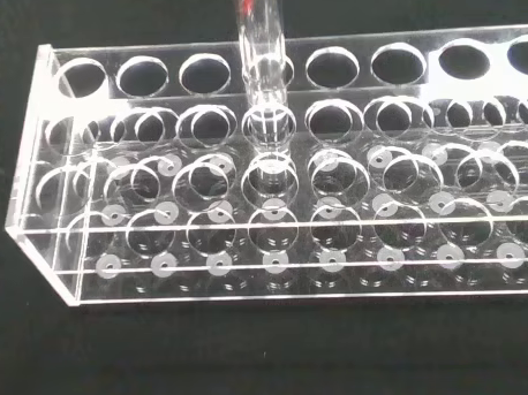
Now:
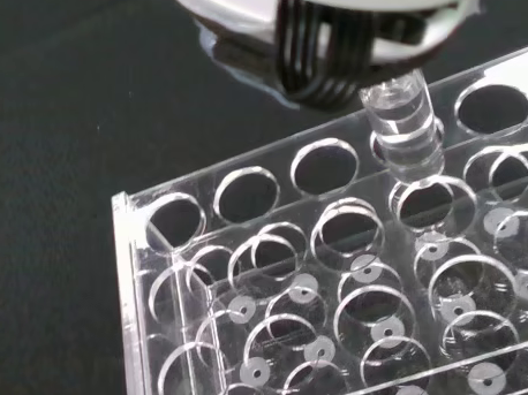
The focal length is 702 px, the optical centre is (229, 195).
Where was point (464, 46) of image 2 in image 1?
[356, 20]
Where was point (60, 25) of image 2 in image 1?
out of view
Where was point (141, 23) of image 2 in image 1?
out of view
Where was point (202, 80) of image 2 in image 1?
out of view
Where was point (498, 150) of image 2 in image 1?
[325, 99]
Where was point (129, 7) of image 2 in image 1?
out of view
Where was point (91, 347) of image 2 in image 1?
out of view
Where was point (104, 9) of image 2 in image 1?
out of view
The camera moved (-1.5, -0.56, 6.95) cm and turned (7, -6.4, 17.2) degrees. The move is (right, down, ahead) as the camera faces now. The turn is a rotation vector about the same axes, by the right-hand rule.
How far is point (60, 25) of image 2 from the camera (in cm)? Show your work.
Match in image 1: out of view, so can't triangulate
Estimated depth ≈ 40.4 cm
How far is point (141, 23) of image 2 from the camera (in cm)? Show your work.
Match in image 1: out of view, so can't triangulate
Estimated depth ≈ 38.0 cm
